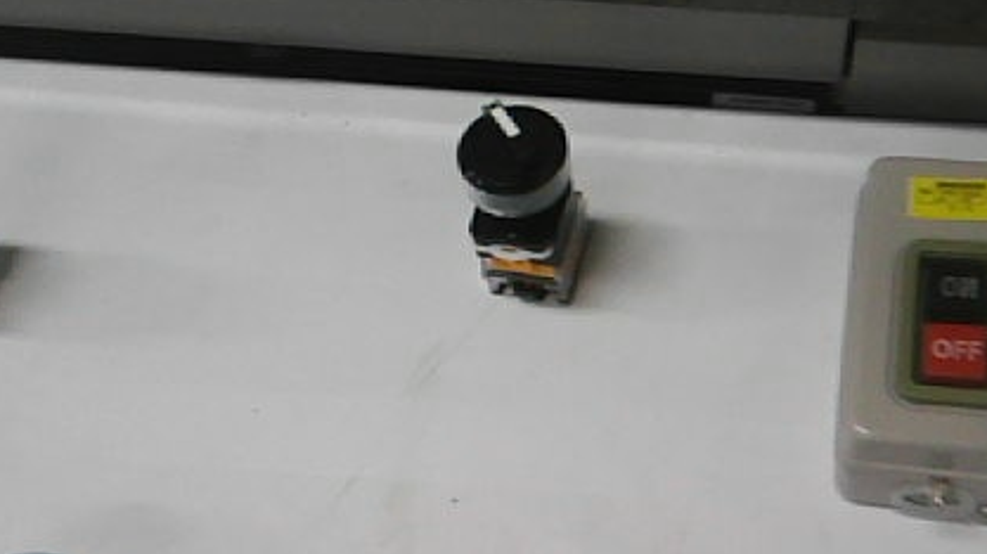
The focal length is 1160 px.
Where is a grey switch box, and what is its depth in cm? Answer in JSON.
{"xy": [947, 429], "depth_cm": 31.5}
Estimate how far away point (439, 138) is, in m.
0.442
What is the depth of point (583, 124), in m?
0.440
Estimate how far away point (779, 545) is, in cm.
35.5
